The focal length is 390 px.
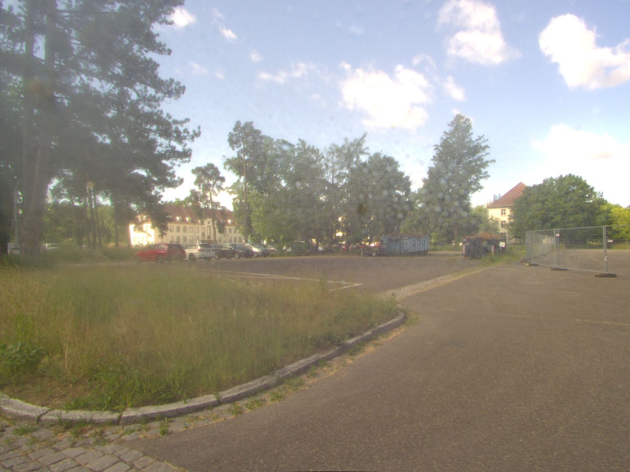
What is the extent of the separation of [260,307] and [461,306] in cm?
503

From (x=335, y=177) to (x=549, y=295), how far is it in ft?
79.5

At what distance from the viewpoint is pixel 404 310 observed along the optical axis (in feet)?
28.2

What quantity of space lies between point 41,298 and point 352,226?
2890cm

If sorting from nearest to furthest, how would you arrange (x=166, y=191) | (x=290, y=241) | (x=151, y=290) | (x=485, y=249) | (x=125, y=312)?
(x=125, y=312)
(x=151, y=290)
(x=166, y=191)
(x=485, y=249)
(x=290, y=241)

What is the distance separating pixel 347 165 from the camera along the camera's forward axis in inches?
1319

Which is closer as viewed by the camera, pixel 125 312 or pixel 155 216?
pixel 125 312

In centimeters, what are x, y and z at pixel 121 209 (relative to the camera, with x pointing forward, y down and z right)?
(7964, -502, -3894)

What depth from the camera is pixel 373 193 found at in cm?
3465

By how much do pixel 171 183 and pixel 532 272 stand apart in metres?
20.4

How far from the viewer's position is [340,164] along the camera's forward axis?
34244mm

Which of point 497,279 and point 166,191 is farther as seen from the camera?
point 166,191

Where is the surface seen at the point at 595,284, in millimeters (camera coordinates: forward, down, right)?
(12919, 1594, 9680)

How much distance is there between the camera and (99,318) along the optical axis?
6.62m

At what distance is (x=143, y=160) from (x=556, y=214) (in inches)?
2796

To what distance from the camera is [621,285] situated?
12447 mm

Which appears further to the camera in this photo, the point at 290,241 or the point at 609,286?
the point at 290,241

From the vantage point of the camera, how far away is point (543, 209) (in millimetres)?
68143

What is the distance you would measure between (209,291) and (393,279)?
9.44 metres

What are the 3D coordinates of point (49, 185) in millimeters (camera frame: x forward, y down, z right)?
(19273, -2348, -12785)

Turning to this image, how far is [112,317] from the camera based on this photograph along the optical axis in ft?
22.3

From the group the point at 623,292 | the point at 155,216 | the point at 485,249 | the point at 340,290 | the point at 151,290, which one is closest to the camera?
the point at 151,290

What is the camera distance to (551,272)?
58.7ft
